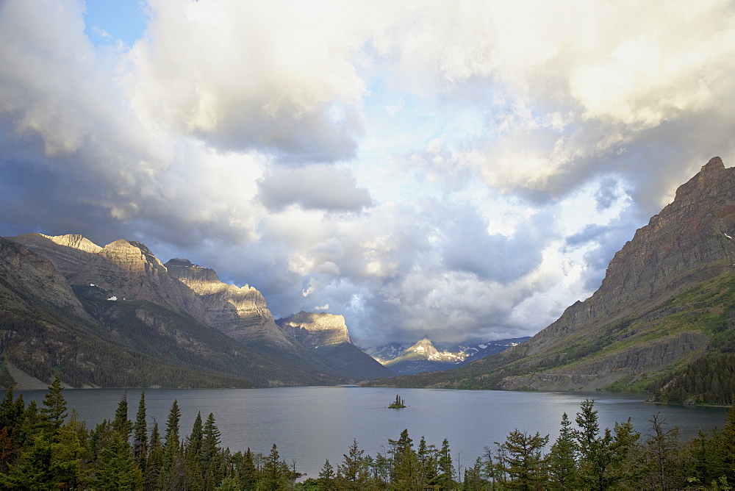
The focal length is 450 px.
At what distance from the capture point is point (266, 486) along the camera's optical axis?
74.4 m

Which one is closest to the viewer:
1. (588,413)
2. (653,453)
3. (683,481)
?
(588,413)

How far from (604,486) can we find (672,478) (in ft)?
104

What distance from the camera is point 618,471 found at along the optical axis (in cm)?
4256

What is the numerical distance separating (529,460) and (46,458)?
59.9 m

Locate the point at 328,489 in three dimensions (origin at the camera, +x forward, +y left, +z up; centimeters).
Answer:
(7800, 681, -4232)

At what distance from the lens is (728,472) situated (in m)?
62.3

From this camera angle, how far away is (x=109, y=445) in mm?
79938

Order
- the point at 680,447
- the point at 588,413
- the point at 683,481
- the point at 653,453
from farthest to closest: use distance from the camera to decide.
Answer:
1. the point at 680,447
2. the point at 683,481
3. the point at 653,453
4. the point at 588,413

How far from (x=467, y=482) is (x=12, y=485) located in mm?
66277

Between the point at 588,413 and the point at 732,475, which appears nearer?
the point at 588,413

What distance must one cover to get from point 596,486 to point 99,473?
68.0 metres

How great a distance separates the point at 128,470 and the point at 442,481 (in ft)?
166

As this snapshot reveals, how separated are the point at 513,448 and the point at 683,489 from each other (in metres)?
23.2

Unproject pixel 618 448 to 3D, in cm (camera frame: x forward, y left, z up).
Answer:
(4612, -2570, -2081)

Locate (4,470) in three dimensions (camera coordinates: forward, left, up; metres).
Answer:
(77.81, 62.79, -38.92)

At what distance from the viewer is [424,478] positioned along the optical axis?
242ft

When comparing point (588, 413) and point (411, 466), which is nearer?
point (588, 413)

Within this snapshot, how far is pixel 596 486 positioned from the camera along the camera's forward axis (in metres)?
42.6

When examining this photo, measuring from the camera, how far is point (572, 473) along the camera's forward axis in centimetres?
5762

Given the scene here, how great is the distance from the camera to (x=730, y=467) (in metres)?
59.7

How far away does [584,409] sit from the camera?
4425 centimetres

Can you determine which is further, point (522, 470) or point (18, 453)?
point (18, 453)
